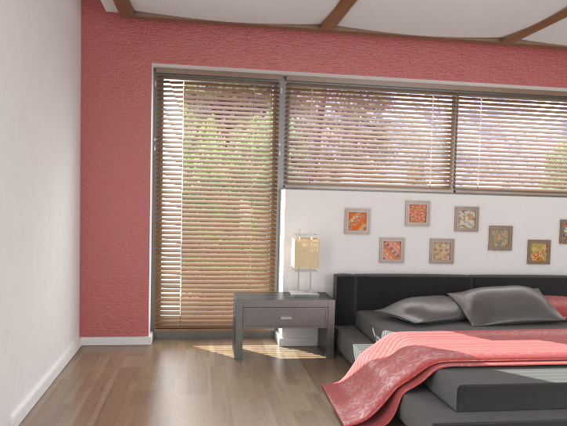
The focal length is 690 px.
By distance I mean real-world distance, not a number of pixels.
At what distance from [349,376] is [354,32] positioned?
8.29 ft

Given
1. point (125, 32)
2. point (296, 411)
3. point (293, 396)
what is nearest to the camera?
point (296, 411)

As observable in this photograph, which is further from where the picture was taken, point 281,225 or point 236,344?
point 281,225

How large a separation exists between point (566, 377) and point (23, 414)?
2685mm

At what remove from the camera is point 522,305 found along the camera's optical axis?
469 centimetres

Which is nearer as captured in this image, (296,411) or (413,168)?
(296,411)

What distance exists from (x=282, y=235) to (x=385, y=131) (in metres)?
1.24

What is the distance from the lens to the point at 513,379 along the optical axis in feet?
10.5

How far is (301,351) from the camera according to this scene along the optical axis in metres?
5.11

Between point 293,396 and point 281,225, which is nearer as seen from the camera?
point 293,396

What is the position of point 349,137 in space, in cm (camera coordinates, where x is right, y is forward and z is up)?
(53, 560, 61)

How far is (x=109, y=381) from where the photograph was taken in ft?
13.9

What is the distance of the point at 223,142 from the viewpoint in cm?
551

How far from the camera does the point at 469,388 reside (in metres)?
3.09

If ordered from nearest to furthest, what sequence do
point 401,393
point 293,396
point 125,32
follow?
point 401,393 → point 293,396 → point 125,32

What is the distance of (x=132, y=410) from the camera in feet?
12.0

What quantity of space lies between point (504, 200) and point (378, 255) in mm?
1128

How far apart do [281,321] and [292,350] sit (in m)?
0.41

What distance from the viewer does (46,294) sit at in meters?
4.10

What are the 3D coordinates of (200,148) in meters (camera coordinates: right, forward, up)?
(-0.64, 5.47, 0.50)

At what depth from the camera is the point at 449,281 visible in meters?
5.26

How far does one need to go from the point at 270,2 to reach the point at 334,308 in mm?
2088

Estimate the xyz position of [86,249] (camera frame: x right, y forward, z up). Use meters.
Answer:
(-1.45, 5.22, -0.27)
